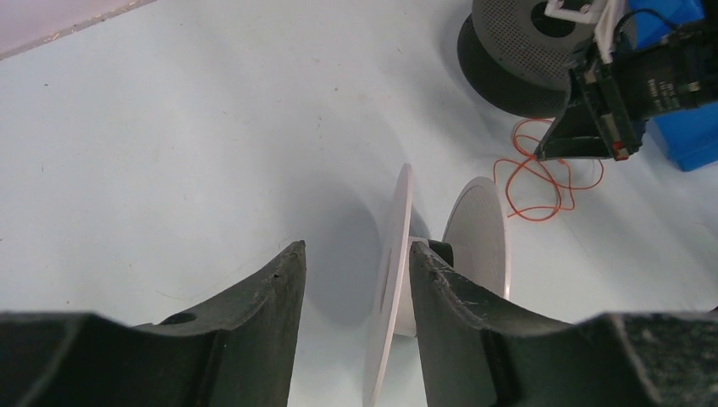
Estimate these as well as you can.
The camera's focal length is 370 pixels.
If the picture were mirrored top-to-bottom, would the white spool at pixel (474, 235) then sit nearer the bottom edge than the dark grey perforated spool at pixel (512, 57)? Answer: no
To push the white spool at pixel (474, 235) out of the shot without it ever being centred, should the camera turn right or left? Answer: left
Which gripper side, right or left, should face away from the white spool at pixel (474, 235) for a sideways push, as the camera sees it? Answer: left
Would the white spool at pixel (474, 235) need a longer hook than the dark grey perforated spool at pixel (512, 57) to pull it in to the camera? Answer: no
